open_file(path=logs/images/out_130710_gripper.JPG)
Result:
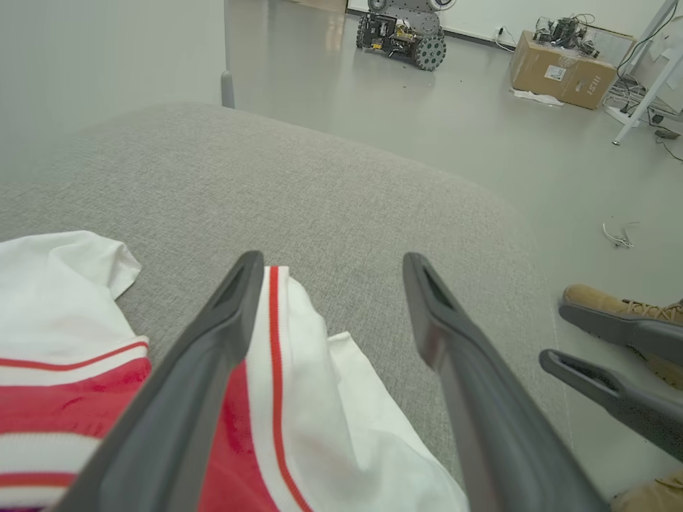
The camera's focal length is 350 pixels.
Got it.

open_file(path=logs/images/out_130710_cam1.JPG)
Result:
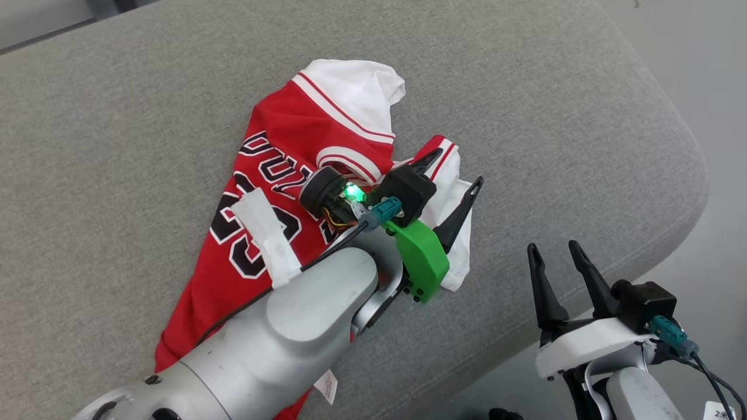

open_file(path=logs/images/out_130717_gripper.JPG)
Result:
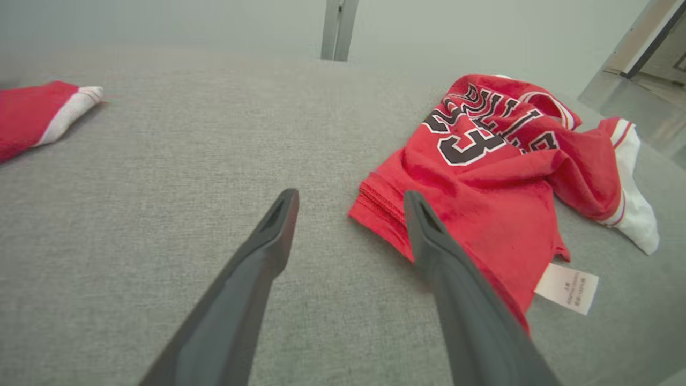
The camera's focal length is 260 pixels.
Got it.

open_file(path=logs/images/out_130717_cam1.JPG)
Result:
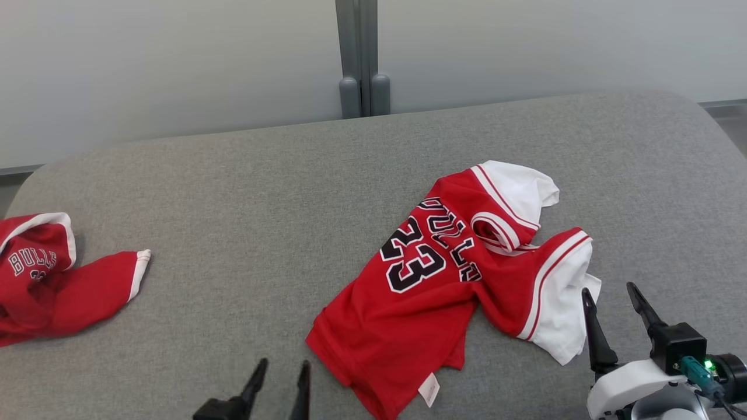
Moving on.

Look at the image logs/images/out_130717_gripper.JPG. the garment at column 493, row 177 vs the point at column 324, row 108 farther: The point at column 324, row 108.
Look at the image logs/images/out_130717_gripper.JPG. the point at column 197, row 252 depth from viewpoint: 15.6 cm.
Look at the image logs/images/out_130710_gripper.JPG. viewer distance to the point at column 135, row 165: 29.0 cm.
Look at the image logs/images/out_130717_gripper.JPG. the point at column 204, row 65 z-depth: 32.1 cm.
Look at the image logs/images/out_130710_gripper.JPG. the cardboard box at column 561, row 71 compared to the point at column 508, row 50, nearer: The cardboard box at column 561, row 71.
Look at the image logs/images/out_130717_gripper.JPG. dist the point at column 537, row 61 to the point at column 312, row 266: 107.8 cm.
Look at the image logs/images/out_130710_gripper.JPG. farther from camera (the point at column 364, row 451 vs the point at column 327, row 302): The point at column 327, row 302.
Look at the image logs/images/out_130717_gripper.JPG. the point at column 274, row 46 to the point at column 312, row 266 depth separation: 50.9 cm.
